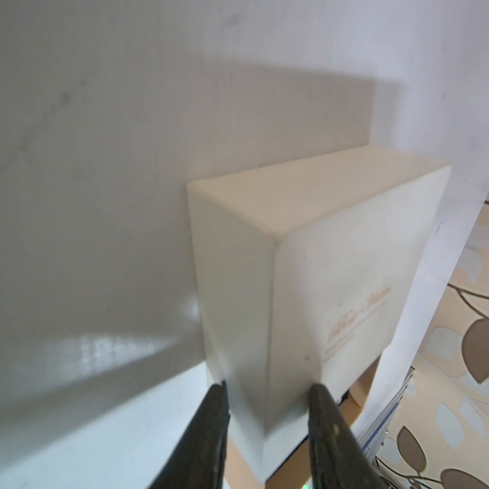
Query: What does the arm have to do, in the gripper's frame, to bring its fingertips to the sleeve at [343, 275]?
A. right: 2.1 centimetres; down: 4.6 centimetres; forward: 0.2 centimetres
B. right: 2.1 centimetres; up: 4.6 centimetres; forward: 0.2 centimetres
C. left: 2.1 centimetres; up: 4.6 centimetres; forward: 0.2 centimetres
D. left: 2.1 centimetres; down: 4.6 centimetres; forward: 0.2 centimetres
Result: B
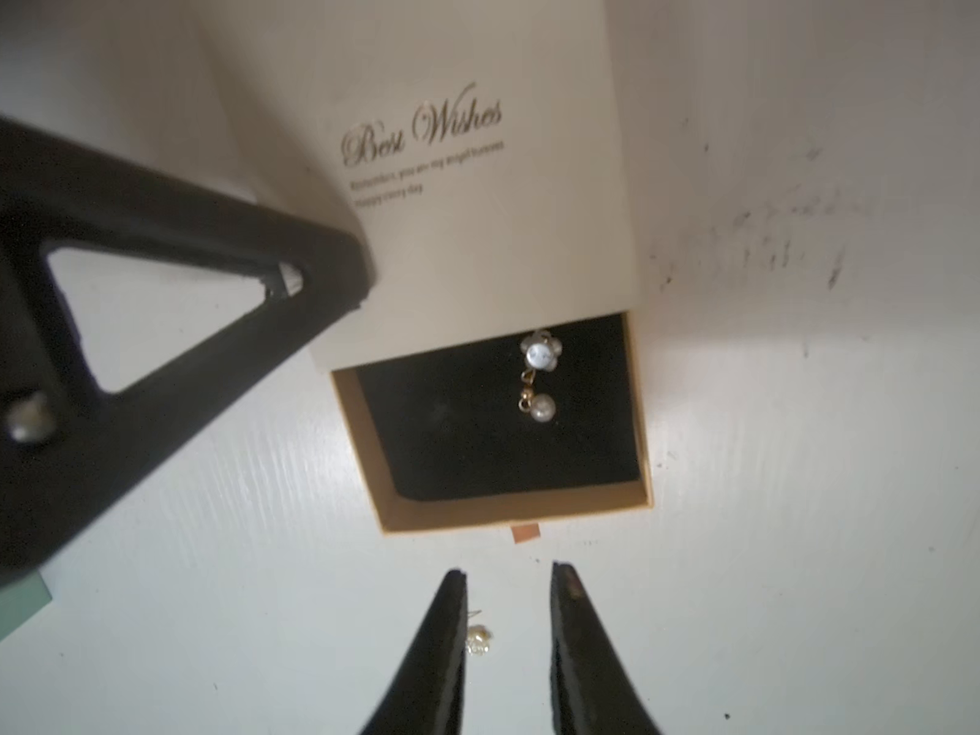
Query: What does the arm have to do, in the gripper's frame, to bring its fingertips to the smooth cream box at [478, 223]?
A. left: 0.5 centimetres; down: 7.1 centimetres; forward: 4.3 centimetres
B. left: 0.5 centimetres; up: 7.1 centimetres; forward: 4.3 centimetres
Result: B
